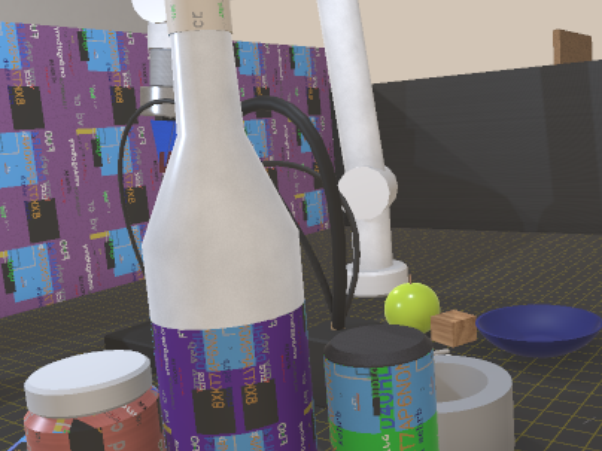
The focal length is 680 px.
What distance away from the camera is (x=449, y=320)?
2.305 ft

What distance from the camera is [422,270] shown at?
1069mm

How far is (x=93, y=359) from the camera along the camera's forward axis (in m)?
0.387

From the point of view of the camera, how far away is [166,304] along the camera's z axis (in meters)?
0.322

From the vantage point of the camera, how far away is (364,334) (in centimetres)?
33.7

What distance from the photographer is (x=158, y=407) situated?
1.233 ft

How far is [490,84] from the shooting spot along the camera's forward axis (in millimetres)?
1316
